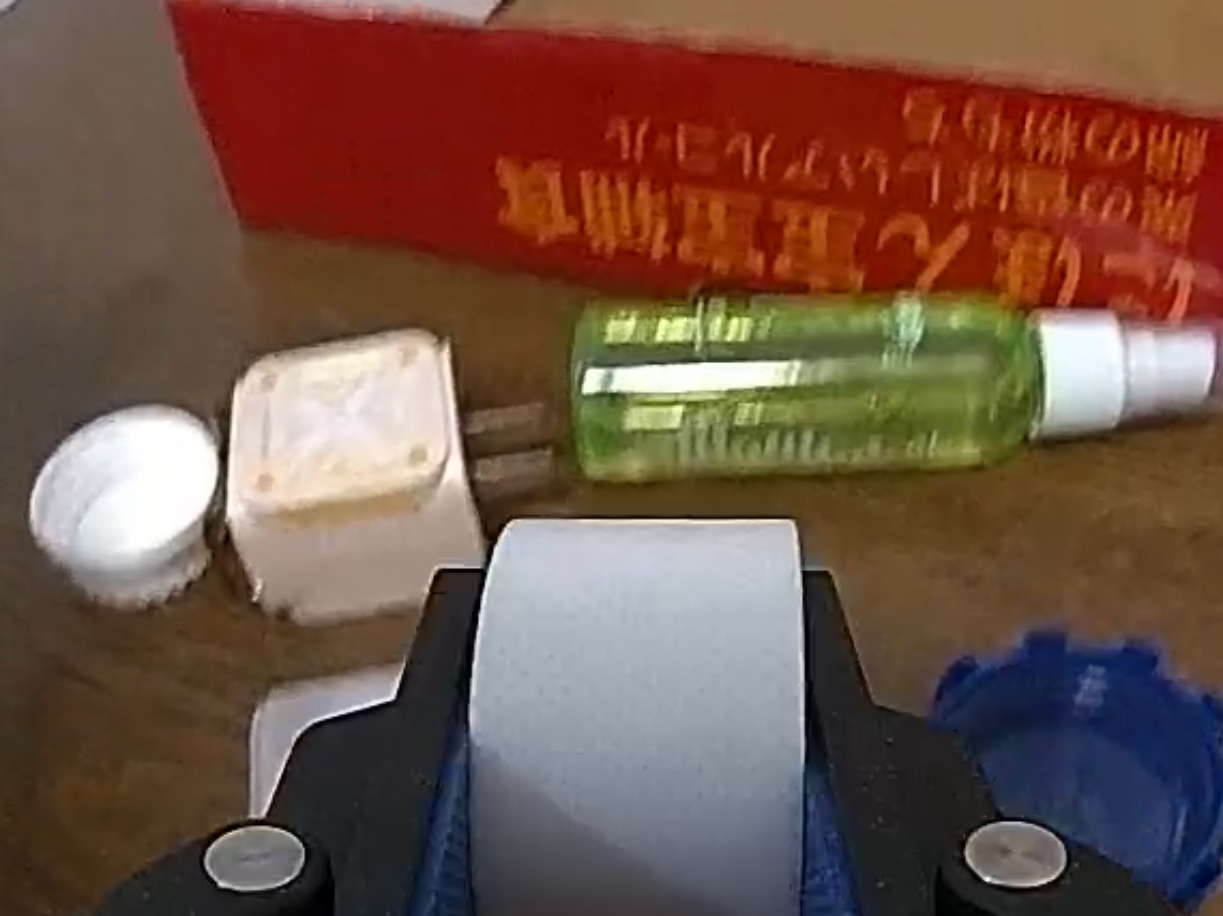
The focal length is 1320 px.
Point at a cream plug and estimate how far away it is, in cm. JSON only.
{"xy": [344, 473], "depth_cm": 22.1}
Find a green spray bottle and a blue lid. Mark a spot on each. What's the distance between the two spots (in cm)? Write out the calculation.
Green spray bottle: pixel (805, 387), depth: about 23.9 cm
Blue lid: pixel (1095, 773), depth: about 18.8 cm
Difference across the image: about 7.1 cm
Depth difference = 23.9 - 18.8 = 5.1 cm
Total distance = sqrt(difference across the image^2 + depth difference^2) = sqrt(7.1^2 + 5.1^2) = 8.7 cm
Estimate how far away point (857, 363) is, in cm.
23.9
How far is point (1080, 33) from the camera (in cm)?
38.7
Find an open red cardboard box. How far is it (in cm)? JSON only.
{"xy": [870, 183], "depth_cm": 25.9}
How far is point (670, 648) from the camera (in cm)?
9.5
